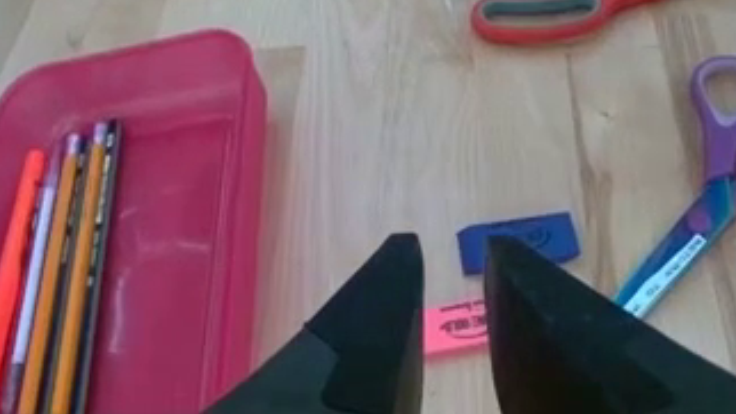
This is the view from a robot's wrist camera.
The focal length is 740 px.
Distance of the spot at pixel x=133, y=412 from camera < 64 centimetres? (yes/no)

Yes.

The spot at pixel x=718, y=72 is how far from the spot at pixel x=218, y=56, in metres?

0.246 metres.

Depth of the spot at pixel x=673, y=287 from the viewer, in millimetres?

300 millimetres.

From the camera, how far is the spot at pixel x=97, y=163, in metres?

0.374 metres.

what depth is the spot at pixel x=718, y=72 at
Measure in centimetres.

35.0 centimetres.

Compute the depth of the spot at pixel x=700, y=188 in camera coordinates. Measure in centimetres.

32.0 centimetres.

